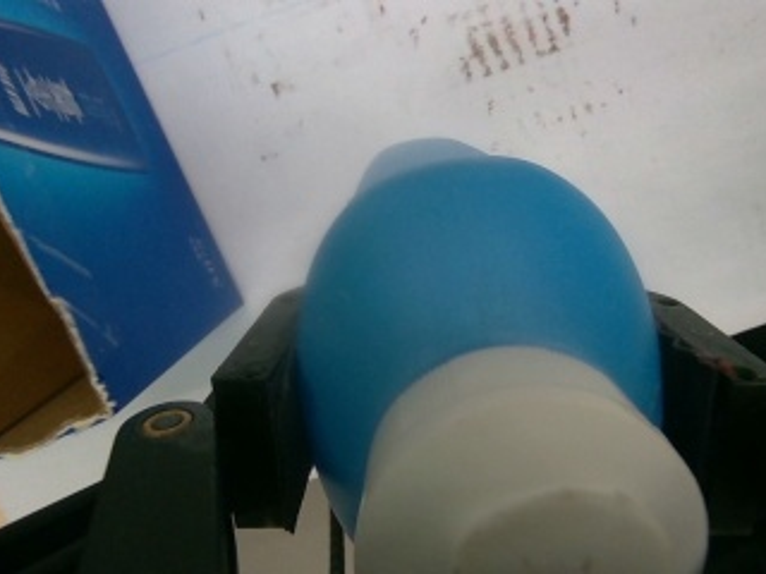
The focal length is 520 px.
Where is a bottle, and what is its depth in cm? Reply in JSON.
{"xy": [501, 465], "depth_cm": 5.1}
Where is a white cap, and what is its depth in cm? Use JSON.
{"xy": [527, 481], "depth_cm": 5.0}
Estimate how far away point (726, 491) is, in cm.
7.6
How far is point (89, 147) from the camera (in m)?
0.231
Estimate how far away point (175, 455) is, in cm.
6.4
